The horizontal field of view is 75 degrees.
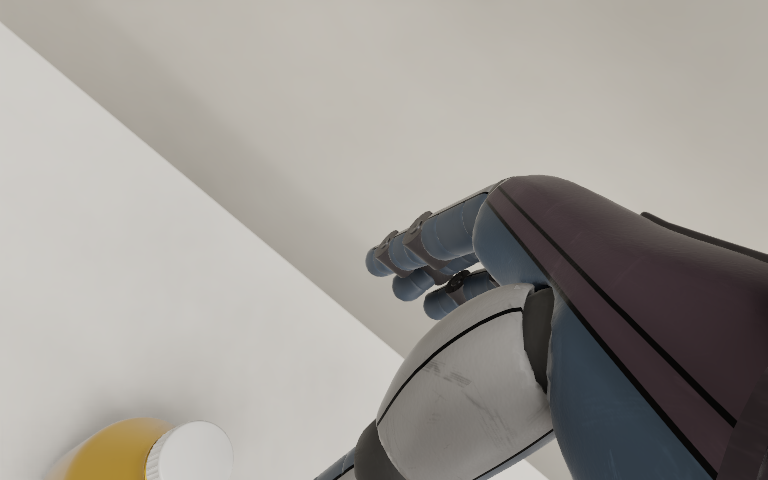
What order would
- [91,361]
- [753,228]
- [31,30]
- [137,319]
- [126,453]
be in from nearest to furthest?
[126,453] < [91,361] < [137,319] < [753,228] < [31,30]

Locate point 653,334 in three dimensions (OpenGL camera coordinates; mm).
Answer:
(31, -11, -58)

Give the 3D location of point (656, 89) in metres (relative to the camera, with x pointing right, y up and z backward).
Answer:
(0.266, 0.147, -0.492)

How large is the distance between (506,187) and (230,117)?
625 mm

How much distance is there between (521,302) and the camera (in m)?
0.08

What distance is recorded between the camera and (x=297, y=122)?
2.114 feet

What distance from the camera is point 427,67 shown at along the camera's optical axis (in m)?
0.55

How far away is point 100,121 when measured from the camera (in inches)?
17.33

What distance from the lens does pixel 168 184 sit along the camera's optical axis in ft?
1.50

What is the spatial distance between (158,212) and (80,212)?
0.06 m

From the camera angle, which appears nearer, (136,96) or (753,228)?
(753,228)

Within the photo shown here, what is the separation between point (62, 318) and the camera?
355mm

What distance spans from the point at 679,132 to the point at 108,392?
1.838ft

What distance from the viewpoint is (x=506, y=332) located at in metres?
0.07

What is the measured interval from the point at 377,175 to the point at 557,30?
27.4 centimetres

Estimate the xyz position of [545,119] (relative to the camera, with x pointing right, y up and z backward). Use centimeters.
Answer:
(17.4, 13.0, -54.4)

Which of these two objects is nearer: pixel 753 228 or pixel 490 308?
pixel 490 308

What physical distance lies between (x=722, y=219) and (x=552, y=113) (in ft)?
0.74

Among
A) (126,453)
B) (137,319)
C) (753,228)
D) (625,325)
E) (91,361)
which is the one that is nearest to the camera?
(625,325)

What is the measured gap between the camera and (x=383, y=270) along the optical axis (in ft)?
0.58

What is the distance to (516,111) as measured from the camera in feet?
1.80

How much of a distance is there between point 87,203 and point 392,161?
34.9cm

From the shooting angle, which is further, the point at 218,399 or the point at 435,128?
the point at 435,128
